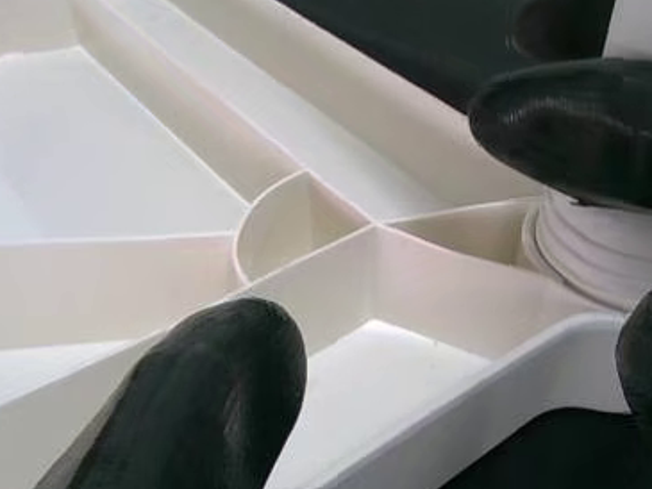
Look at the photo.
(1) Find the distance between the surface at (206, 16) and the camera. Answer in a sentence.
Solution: The camera is separated from the surface at (206, 16) by 11.2 in.
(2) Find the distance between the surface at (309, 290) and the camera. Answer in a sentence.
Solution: The camera is separated from the surface at (309, 290) by 6.2 in.
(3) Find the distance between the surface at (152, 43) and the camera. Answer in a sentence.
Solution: The camera is separated from the surface at (152, 43) by 9.7 in.
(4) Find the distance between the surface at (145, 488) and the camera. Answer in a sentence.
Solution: The camera is separated from the surface at (145, 488) by 2.4 in.
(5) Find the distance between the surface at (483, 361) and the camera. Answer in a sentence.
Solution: The camera is separated from the surface at (483, 361) by 6.1 in.
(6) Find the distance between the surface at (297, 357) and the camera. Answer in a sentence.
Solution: The camera is separated from the surface at (297, 357) by 4.0 in.
